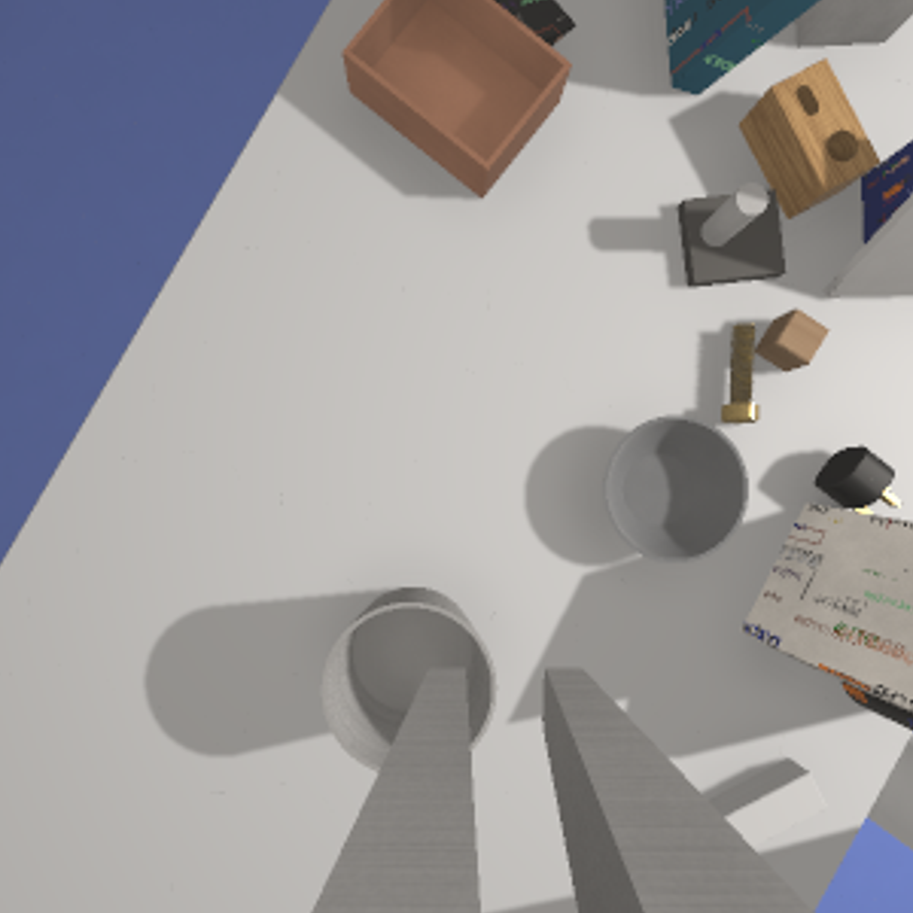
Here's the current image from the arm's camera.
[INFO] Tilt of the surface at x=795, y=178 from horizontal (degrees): 89°
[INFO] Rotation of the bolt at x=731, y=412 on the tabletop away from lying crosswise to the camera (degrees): 87°
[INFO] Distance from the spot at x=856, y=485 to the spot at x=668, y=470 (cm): 13 cm
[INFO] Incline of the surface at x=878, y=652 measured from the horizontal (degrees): 72°
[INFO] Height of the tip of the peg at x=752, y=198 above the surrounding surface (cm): 5 cm
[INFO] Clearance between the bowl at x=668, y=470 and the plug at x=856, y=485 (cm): 7 cm
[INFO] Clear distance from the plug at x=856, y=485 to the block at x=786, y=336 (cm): 7 cm
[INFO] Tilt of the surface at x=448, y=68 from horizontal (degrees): 0°
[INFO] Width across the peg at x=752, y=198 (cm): 2 cm
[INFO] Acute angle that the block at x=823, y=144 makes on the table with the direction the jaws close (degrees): 62°
